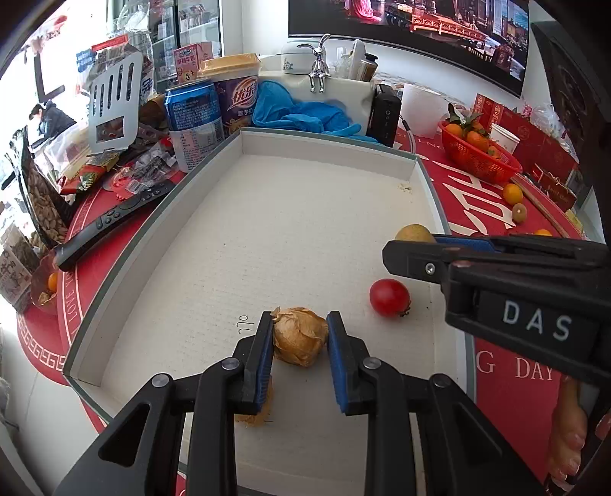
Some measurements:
Tell me the distance from the camera to the white tray at x=160, y=237. Report lengths in centimetres. Digits only.

15.8

How far is point x=456, y=223 from the remote at x=111, y=225? Report lengths in centimetres. Digits only.

34.8

Is point x=217, y=261 at less than 40 centimetres from the camera? Return a boolean.

true

How far does the camera sit from the red cherry tomato at x=389, y=298? Report lengths in centimetres. Digits only.

12.1

depth from camera for the papery brown husked fruit at x=300, y=336
Report lengths in centimetres. Digits only.

10.0

Of point x=305, y=421 and the remote at x=111, y=225, which sits deeper in the scene?

remote at x=111, y=225

I want to know how far point x=362, y=132 is from the camera. Report lengths in centimetres. Digits only.

27.3

What depth does the camera see point x=443, y=278 at? Report lengths in centimetres. Digits only.

8.6

